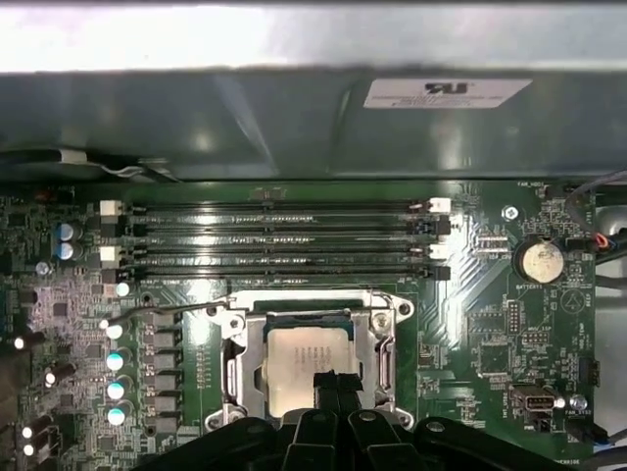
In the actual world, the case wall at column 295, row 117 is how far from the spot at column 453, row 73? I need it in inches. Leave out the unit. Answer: 1.6
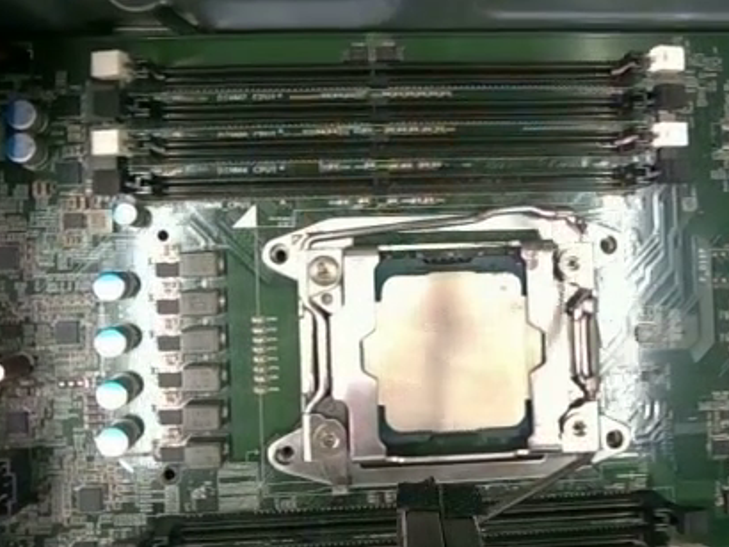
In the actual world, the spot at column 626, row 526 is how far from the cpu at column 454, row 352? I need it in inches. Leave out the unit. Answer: 2.9
